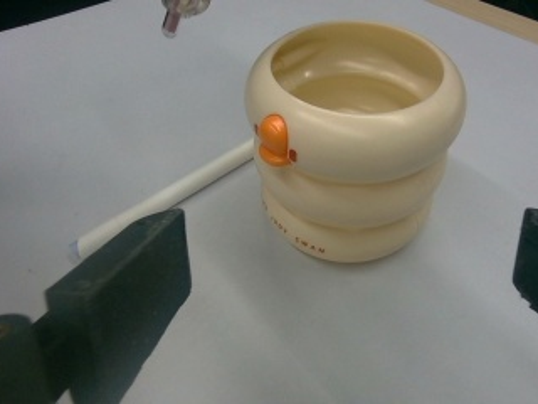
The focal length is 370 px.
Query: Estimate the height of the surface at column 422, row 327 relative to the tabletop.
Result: Its height is 0.000 metres.
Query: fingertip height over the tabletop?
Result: I'd estimate 0.091 metres.
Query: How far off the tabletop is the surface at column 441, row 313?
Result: Its height is 0.000 metres.
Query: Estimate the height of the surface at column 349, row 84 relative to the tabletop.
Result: Its height is 0.065 metres.
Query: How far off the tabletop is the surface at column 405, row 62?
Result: Its height is 0.082 metres.
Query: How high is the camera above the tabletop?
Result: It's 0.184 metres up.
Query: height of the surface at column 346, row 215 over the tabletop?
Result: It's 0.052 metres up.
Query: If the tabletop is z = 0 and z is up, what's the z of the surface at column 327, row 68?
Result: Its height is 0.075 metres.
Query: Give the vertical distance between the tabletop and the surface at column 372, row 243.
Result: It's 0.027 metres up.
